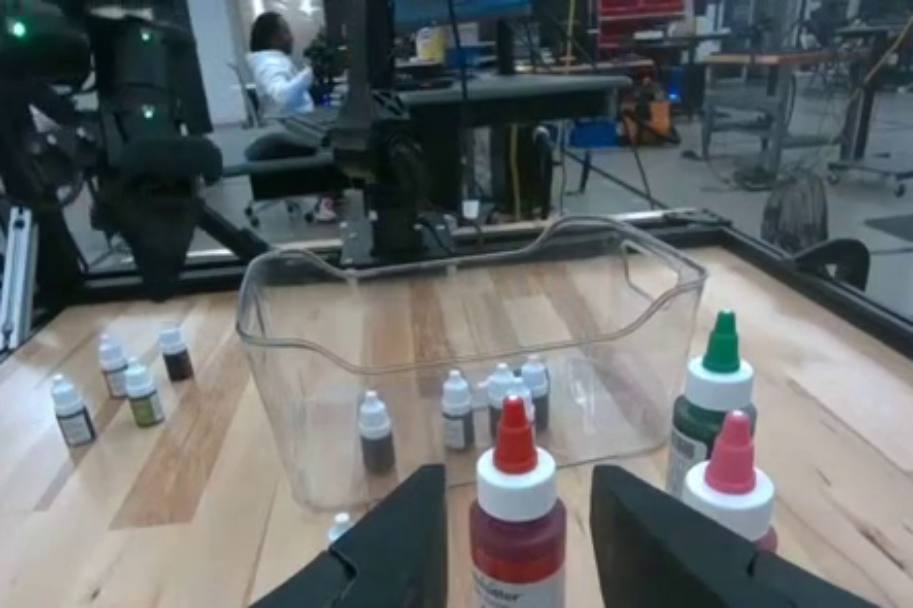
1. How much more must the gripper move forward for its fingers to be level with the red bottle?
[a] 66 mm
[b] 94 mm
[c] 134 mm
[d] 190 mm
b
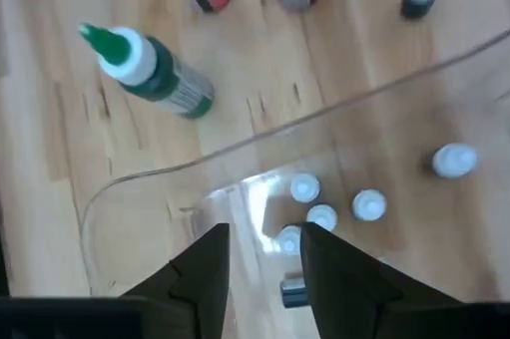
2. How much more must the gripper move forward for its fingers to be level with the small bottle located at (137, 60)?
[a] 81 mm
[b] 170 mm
a
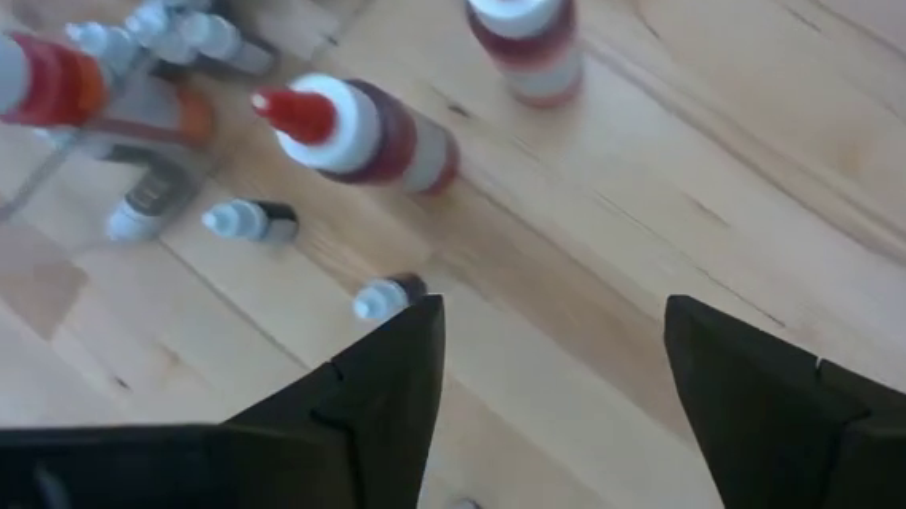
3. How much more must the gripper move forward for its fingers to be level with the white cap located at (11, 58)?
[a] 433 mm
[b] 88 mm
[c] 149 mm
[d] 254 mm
b
